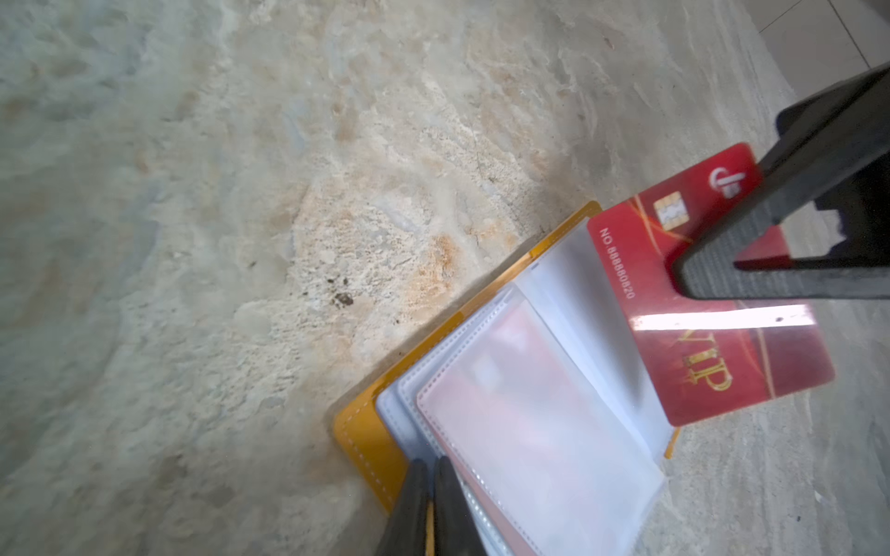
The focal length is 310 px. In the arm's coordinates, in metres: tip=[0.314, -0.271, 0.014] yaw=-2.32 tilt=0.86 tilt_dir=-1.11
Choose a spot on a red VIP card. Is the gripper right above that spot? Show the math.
Red VIP card: at (727, 354)
Spot straight below the gripper: (415, 470)
Offset right in the image ~ 0.104 m
Offset up in the image ~ 0.034 m
Image right, in the arm's axes = (cos(yaw), sin(yaw)) = (cos(-2.32), sin(-2.32)) = (-0.681, -0.732)
Image up, in the arm's axes = (-sin(yaw), cos(yaw)) = (0.732, -0.681)
Move = offset right * image right + offset up * image up = 0.104 * (-0.681, -0.732) + 0.034 * (0.732, -0.681) = (-0.046, -0.099) m
Target = tip + move = (0.314, -0.271) + (-0.046, -0.099) = (0.268, -0.370) m
Length of the move = sqrt((-0.046)**2 + (-0.099)**2) = 0.109 m
Lined up (within 0.02 m)? 0.109 >= 0.02, so no
